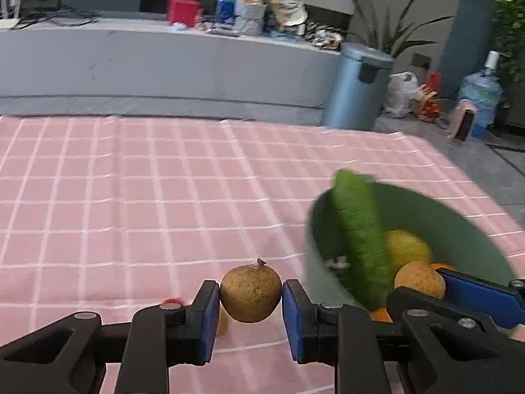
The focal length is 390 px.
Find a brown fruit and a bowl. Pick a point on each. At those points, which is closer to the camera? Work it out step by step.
Brown fruit: at (251, 290), depth ≈ 14.0 cm
Bowl: at (455, 242), depth ≈ 34.1 cm
Comparison: 14.0 < 34.1
Answer: brown fruit
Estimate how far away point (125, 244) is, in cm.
33.5
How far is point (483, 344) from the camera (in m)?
0.074
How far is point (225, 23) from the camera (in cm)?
176.3
